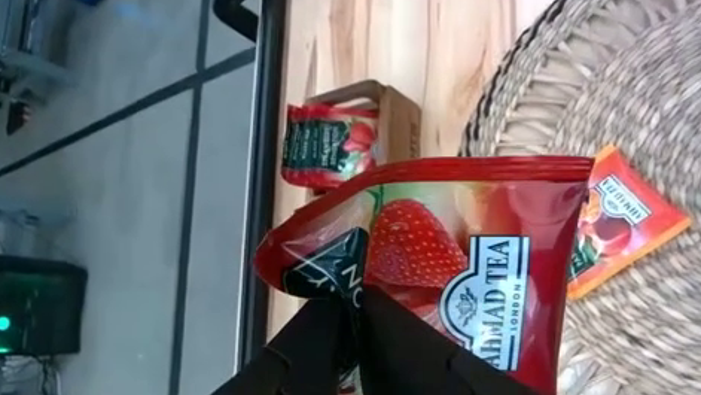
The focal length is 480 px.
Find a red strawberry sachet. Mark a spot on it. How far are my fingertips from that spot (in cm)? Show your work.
Where the fingertips would meet: pixel (350, 312), depth ≈ 11.0 cm
Red strawberry sachet: pixel (444, 230), depth ≈ 10.2 cm
Ahead = object depth - fingertip depth = 10.2 - 11.0 = -0.8 cm
Right of the fingertips ≈ 1.9 cm
Down from the fingertips ≈ -1.9 cm
Distance = √(ahead² + right² + down²) = √((-0.8)² + 1.9² + (-1.9)²) = 2.8 cm
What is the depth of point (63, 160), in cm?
319.2
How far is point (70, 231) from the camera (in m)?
2.92
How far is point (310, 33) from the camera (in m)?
0.50
